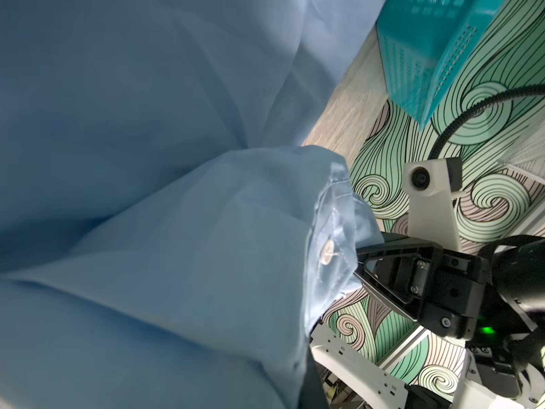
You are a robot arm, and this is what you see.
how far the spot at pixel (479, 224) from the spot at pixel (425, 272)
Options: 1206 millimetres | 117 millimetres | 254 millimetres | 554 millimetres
554 millimetres
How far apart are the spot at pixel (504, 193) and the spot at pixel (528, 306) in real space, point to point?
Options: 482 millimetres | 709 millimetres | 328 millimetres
482 millimetres
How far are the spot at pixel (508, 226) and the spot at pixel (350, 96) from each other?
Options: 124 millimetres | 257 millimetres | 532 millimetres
532 millimetres
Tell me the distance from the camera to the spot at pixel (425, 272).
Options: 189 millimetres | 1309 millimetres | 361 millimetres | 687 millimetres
189 millimetres
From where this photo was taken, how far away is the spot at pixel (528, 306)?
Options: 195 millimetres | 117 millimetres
195 millimetres
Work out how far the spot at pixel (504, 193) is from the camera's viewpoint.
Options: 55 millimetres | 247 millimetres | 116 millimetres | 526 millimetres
526 millimetres
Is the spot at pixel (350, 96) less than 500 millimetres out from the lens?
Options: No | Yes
Yes
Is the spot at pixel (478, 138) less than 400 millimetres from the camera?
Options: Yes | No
No
